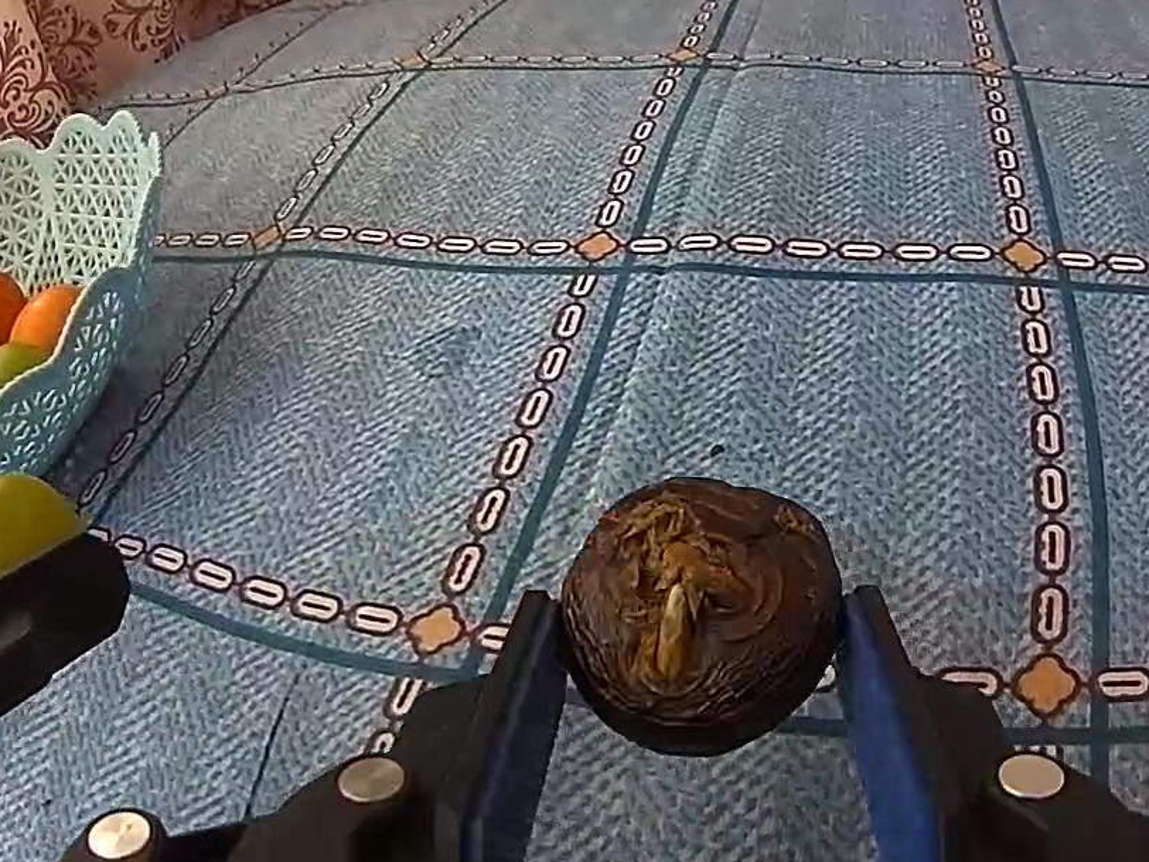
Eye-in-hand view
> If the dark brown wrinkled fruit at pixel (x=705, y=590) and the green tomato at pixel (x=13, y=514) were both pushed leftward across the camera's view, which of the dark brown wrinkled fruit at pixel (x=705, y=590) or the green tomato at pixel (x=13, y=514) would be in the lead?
The green tomato
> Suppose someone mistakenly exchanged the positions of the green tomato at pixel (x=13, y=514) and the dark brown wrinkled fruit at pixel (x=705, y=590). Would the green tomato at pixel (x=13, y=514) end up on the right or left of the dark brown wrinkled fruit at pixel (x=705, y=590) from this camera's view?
Right
